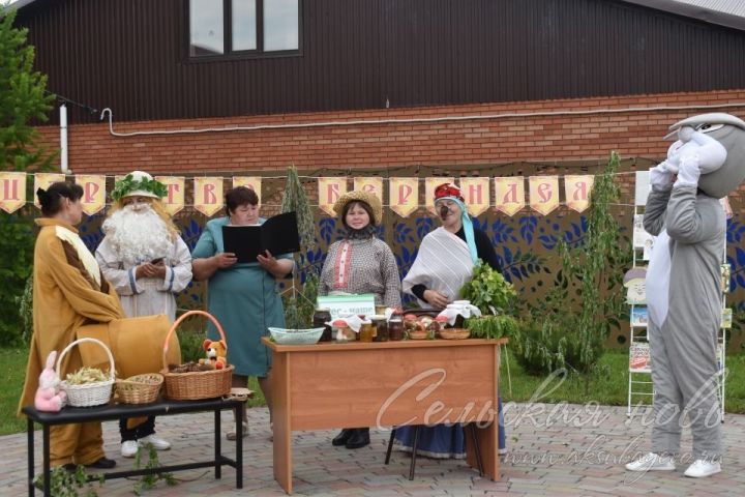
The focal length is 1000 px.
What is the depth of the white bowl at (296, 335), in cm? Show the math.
Opposite edges: (269, 335), (322, 335)
True span ≈ 32.0 cm
Apparent span = 322 - 269 = 53 px
Distance = focal length × true span / apparent span = 1000 × 32.0 / 53 = 603.8 cm
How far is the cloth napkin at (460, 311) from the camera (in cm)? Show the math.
Opposite edges: (437, 320), (476, 306)
True span ≈ 26.3 cm
Apparent span = √((476 - 437)² + (320 - 306)²) = 41 px
Distance = focal length × true span / apparent span = 1000 × 26.3 / 41 = 641.5 cm
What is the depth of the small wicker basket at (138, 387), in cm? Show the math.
Opposite edges: (114, 391), (162, 387)
True span ≈ 28.2 cm
Apparent span = √((162 - 114)² + (391 - 387)²) = 48 px
Distance = focal length × true span / apparent span = 1000 × 28.2 / 48 = 587.5 cm
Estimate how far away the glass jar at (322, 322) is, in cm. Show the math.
Opposite edges: (321, 310), (323, 341)
True span ≈ 19.9 cm
Apparent span = √((323 - 321)² + (341 - 310)²) = 31 px
Distance = focal length × true span / apparent span = 1000 × 19.9 / 31 = 641.9 cm
